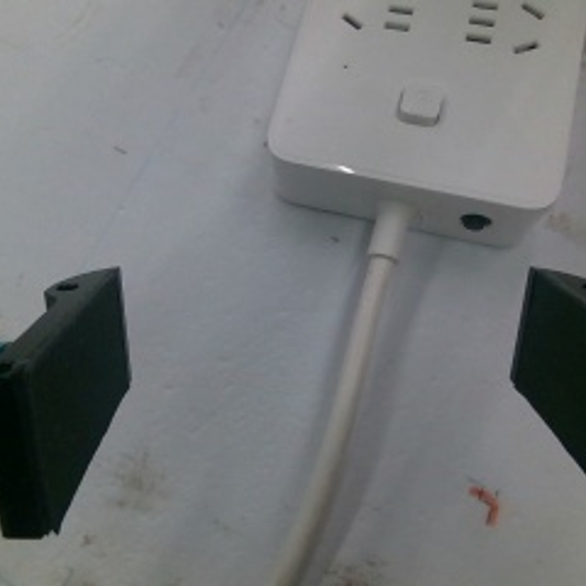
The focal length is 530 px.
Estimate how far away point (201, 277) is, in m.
0.183
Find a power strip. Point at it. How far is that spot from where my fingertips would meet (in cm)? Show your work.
Where the fingertips would meet: at (318, 328), depth ≈ 11.4 cm
Power strip: at (426, 103), depth ≈ 15.5 cm
Forward = object depth - fingertip depth = 15.5 - 11.4 = 4.1 cm
Right of the fingertips ≈ 3.5 cm
Down from the fingertips ≈ -6.3 cm
Distance = √(forward² + right² + down²) = √(4.1² + 3.5² + (-6.3)²) = 8.3 cm
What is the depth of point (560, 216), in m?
0.175
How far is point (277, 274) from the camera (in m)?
0.180
